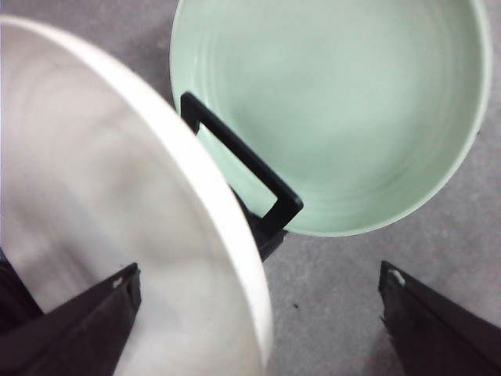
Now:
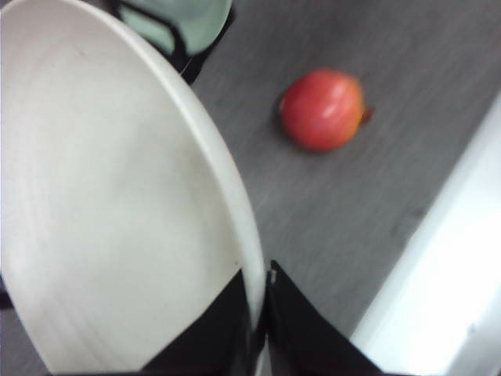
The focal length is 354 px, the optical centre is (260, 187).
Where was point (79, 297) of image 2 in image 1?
out of view
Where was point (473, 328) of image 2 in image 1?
out of view
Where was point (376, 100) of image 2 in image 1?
out of view
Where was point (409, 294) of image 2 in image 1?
out of view
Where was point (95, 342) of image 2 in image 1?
out of view
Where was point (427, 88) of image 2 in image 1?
out of view
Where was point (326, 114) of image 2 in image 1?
out of view
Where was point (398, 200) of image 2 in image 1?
out of view
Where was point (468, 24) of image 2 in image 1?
out of view
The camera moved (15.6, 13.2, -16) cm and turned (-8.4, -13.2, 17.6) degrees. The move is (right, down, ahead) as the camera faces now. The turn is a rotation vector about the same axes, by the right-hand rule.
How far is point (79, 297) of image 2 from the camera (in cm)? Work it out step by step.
Match in image 1: out of view, so can't triangulate
Estimated depth ≈ 20.3 cm
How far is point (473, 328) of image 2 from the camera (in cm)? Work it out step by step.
Match in image 1: out of view, so can't triangulate
Estimated depth ≈ 33.4 cm
